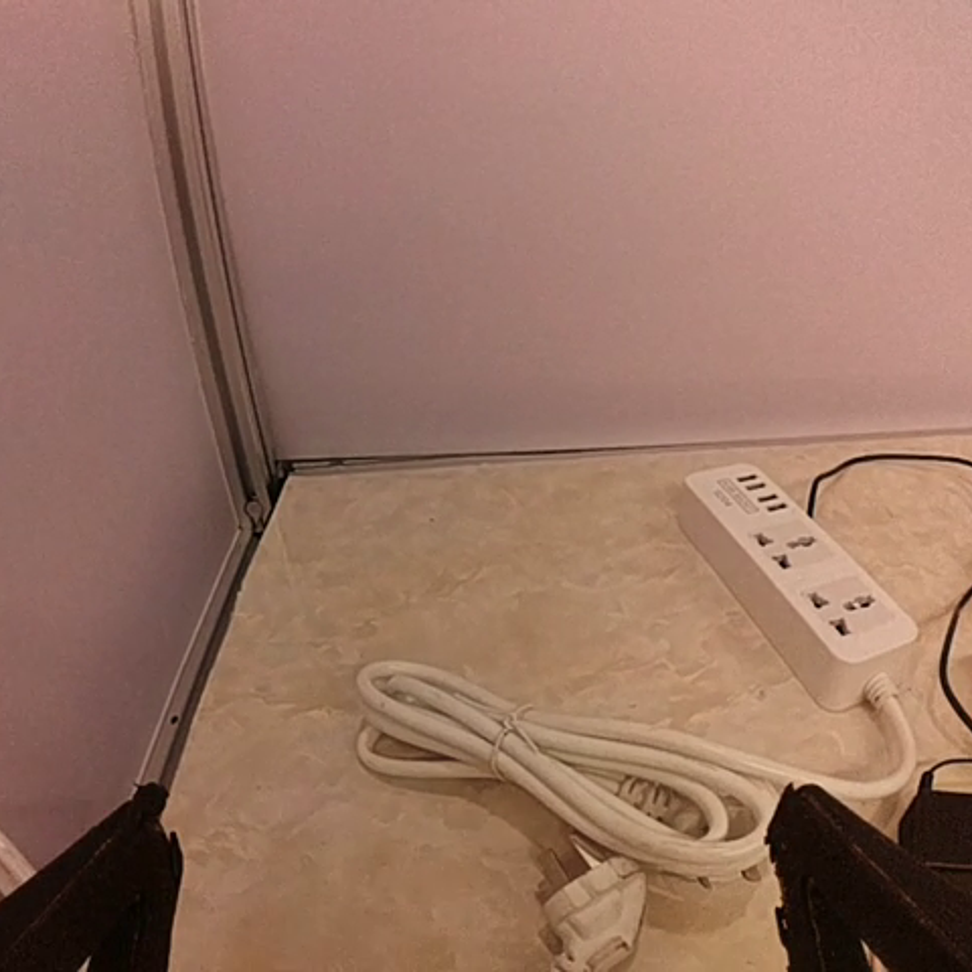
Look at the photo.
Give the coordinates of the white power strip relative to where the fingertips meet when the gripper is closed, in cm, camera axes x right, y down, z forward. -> (15.8, 0.6, 18.6)
